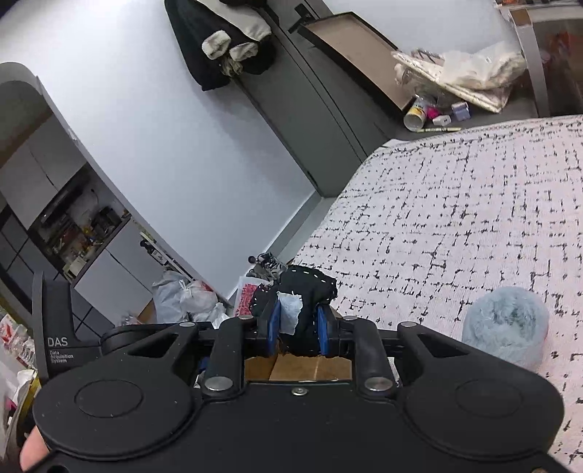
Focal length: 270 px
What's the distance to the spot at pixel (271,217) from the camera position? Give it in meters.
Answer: Somewhere near 1.540 meters.
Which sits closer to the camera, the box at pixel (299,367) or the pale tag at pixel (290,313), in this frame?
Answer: The pale tag is closer.
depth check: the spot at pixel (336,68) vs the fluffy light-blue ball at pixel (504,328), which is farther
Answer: The spot at pixel (336,68) lies farther out.
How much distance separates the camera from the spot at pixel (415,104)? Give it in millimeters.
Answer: I'd estimate 694 millimeters.
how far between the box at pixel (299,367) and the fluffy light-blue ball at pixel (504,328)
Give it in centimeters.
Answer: 25.3 centimeters or so.
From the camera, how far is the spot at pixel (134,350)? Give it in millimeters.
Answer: 68 millimeters from the camera.
